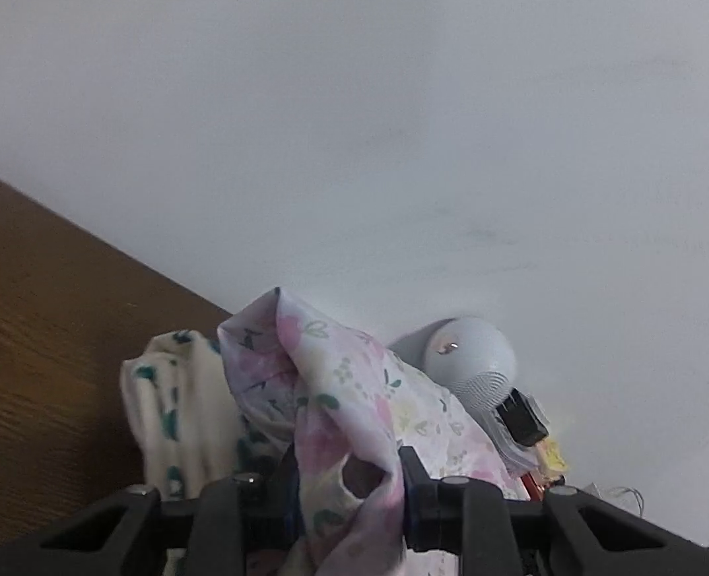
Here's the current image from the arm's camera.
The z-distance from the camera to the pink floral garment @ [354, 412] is 11.6 centimetres.
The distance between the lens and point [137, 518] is 7.5 centimetres.
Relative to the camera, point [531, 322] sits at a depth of 46.7 centimetres.
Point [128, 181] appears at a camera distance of 27.6 centimetres.
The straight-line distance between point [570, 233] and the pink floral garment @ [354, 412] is 35.7 centimetres.
